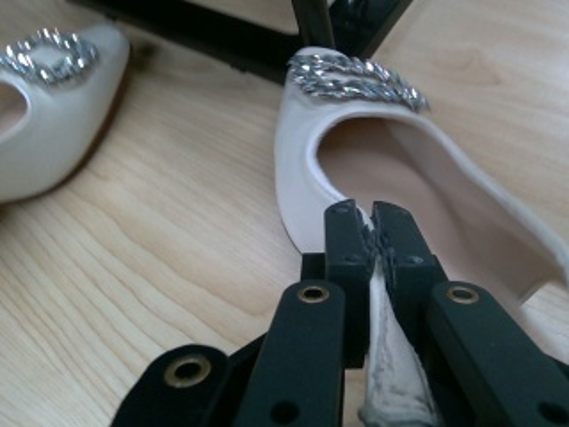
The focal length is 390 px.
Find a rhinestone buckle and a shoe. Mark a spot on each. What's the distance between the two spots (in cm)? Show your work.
Rhinestone buckle: at (13, 59), depth ≈ 21.7 cm
Shoe: at (34, 109), depth ≈ 19.9 cm
Gap across the image ≈ 4.2 cm
Depth gap = 21.7 - 19.9 = 1.8 cm
Distance = √(gap across the image² + depth gap²) = √(4.2² + 1.8²) = 4.6 cm
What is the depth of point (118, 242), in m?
0.20
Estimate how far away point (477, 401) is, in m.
0.05
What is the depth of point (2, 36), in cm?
30.5
